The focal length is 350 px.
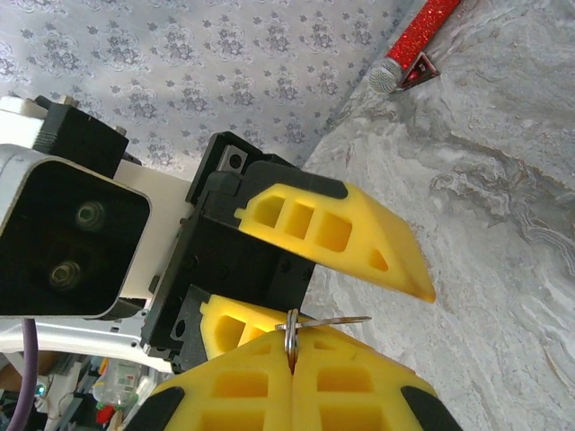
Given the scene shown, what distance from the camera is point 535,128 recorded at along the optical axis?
1.119 ft

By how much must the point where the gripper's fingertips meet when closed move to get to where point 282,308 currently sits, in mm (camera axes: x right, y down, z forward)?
(-4, 7, 69)

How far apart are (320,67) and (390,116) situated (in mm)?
214

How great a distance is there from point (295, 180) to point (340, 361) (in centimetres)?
6.1

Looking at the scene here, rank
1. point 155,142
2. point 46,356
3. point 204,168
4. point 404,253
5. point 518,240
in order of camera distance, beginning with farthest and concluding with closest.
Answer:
1. point 46,356
2. point 155,142
3. point 518,240
4. point 204,168
5. point 404,253

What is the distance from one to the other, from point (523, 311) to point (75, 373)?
1.34 meters

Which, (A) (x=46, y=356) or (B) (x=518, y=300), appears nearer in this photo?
(B) (x=518, y=300)

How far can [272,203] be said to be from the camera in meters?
0.12

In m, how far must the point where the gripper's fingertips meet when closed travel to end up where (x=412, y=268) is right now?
0.04

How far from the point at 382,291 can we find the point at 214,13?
51.5 centimetres

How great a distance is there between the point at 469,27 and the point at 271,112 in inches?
13.67

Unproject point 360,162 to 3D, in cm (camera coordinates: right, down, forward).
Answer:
(11.0, -8.1, 53.8)

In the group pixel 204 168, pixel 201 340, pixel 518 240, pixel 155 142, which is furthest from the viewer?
pixel 155 142

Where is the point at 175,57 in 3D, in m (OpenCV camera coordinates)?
(-0.189, -0.264, 0.582)

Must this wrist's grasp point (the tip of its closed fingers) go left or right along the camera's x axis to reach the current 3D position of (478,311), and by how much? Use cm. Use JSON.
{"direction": "right", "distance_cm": 16.5}

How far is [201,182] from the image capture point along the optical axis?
15.4 cm

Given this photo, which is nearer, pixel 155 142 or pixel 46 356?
pixel 155 142

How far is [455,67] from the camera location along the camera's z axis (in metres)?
0.47

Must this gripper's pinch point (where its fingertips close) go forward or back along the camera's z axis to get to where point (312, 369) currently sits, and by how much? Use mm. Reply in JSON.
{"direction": "back", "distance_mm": 23}

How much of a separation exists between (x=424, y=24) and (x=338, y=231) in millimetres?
535

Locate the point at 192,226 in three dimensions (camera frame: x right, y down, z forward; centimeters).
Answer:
(-3.8, 0.4, 13.8)

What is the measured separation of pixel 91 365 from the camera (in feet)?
3.67

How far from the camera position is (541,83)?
0.36 metres

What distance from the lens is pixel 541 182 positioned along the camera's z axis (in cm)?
31.3

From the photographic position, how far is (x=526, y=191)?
32.0 centimetres

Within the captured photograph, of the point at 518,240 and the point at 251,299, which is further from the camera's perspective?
the point at 518,240

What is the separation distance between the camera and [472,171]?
0.38 metres
